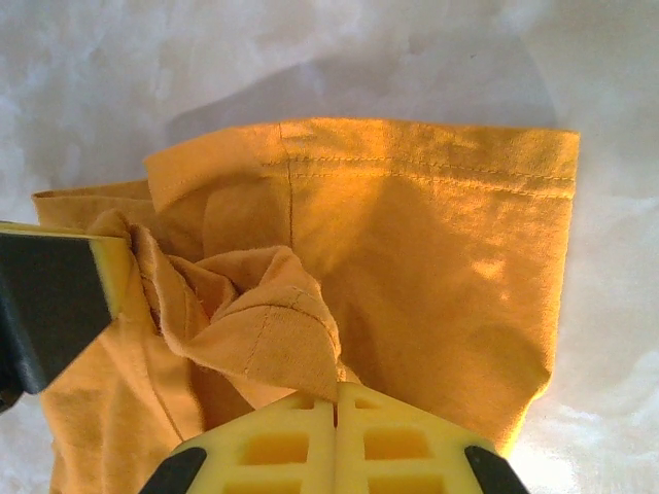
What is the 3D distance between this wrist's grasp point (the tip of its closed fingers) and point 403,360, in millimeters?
74

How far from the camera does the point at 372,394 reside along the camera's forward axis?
8.3 centimetres

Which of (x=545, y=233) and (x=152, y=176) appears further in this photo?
(x=152, y=176)

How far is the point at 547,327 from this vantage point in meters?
0.144

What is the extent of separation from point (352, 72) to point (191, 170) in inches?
3.19

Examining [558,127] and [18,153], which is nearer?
[558,127]

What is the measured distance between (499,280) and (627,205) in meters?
0.047

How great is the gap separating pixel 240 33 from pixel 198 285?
0.113 m

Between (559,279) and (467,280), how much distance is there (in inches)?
1.21

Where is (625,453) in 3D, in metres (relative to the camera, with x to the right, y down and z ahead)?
(0.106, 0.072, 0.143)

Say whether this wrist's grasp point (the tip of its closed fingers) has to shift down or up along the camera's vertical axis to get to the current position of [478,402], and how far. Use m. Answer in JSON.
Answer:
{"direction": "down", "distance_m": 0.021}

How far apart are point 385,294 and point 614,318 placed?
0.263ft

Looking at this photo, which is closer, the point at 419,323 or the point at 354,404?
the point at 354,404

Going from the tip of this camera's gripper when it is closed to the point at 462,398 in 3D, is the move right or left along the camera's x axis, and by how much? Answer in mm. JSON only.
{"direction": "right", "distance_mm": 50}

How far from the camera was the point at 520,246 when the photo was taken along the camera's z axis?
14.4 cm

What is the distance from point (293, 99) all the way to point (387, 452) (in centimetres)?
14.6

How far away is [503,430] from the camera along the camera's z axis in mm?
148

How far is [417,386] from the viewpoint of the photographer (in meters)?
0.159

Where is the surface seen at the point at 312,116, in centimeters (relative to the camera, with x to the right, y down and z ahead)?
(-0.7, -5.7, 17.1)

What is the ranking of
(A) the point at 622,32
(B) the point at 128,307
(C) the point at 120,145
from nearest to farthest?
(A) the point at 622,32 → (B) the point at 128,307 → (C) the point at 120,145

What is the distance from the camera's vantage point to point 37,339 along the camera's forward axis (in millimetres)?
133

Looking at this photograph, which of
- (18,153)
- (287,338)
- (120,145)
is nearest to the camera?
(287,338)

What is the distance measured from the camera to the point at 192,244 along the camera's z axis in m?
0.190

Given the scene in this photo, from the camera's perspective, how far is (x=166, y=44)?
195 millimetres

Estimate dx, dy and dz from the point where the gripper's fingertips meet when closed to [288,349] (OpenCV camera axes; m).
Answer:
(-0.011, -0.011, 0.007)

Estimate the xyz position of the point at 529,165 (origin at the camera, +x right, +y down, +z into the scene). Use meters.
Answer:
(0.069, -0.030, 0.139)

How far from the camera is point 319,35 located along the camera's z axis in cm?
16.5
